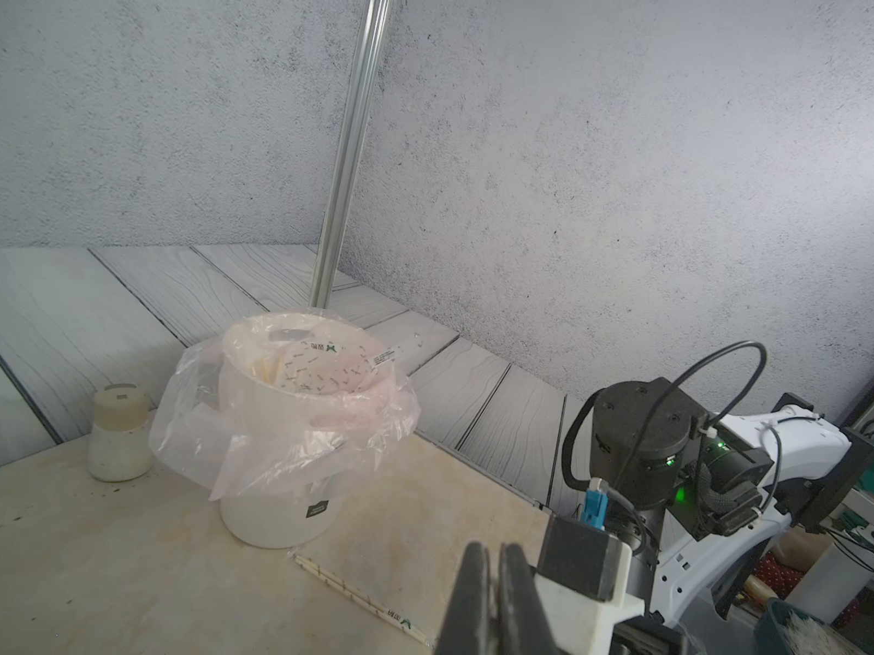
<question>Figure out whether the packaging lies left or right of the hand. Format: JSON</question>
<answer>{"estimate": "left"}</answer>
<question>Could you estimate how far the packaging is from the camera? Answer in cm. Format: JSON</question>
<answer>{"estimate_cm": 37}</answer>
